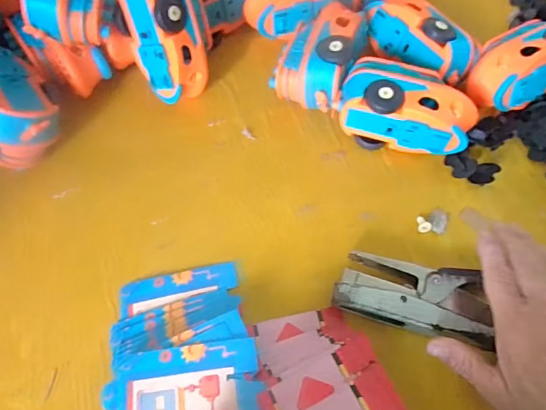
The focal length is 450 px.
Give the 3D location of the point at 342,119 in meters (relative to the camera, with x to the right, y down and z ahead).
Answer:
(0.074, -0.090, 0.476)

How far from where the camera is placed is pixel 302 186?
47.4 cm

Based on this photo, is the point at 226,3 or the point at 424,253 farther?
the point at 226,3

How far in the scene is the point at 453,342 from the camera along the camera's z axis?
359mm

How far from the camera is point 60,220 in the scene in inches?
17.83

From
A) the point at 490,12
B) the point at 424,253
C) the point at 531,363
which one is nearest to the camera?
the point at 531,363

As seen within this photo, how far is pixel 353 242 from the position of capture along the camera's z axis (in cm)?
44.4

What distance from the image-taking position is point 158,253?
0.440 m

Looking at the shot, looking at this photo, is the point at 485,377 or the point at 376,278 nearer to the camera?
the point at 485,377

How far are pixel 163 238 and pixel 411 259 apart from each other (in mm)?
243

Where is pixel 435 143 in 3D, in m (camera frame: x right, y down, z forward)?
(0.164, -0.062, 0.455)

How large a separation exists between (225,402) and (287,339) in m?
0.078

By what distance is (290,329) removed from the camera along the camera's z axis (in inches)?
15.72

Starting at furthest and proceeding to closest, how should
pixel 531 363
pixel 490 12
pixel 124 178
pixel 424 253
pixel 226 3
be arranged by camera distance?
pixel 490 12 > pixel 226 3 > pixel 124 178 > pixel 424 253 > pixel 531 363

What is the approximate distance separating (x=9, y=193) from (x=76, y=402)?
22.4 centimetres

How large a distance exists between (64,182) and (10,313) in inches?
5.58

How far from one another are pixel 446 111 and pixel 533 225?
14.8 cm

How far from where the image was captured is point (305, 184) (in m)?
0.474

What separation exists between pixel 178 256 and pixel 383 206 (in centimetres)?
21.3

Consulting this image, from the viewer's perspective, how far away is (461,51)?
0.484 meters

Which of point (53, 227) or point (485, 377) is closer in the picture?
point (485, 377)

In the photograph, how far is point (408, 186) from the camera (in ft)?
1.566

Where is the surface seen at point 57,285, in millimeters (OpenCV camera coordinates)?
(-204, 76, 422)
